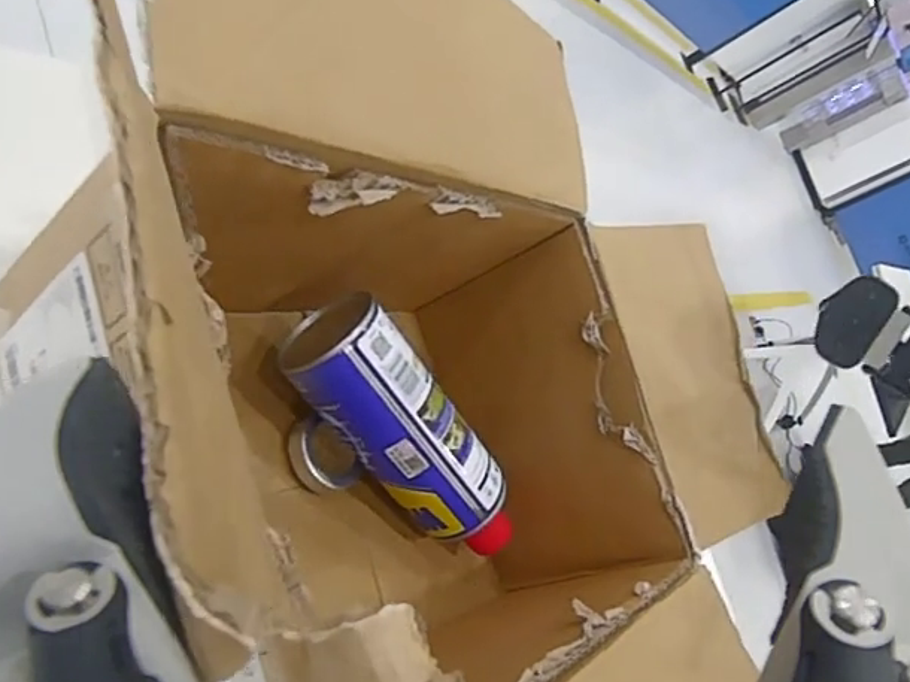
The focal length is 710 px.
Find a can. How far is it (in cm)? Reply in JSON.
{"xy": [351, 361], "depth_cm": 38.3}
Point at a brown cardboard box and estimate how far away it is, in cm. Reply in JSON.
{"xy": [358, 115], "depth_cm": 30.4}
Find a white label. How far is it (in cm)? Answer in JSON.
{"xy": [60, 329], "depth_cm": 27.2}
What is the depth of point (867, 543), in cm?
9.5
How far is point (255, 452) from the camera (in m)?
0.406
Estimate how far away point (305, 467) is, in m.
0.416
